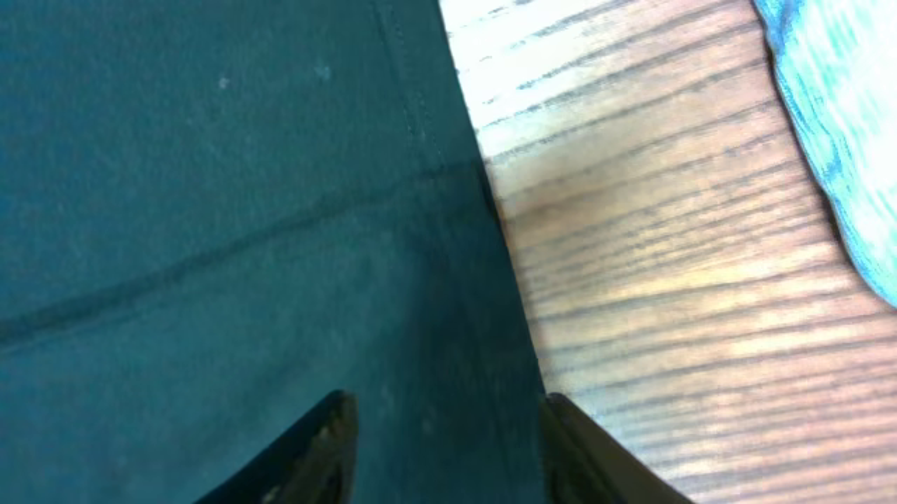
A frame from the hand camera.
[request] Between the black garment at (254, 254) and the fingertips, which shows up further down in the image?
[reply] the fingertips
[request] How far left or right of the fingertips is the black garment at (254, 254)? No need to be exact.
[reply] 7 cm left
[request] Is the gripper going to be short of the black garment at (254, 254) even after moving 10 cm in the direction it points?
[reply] no
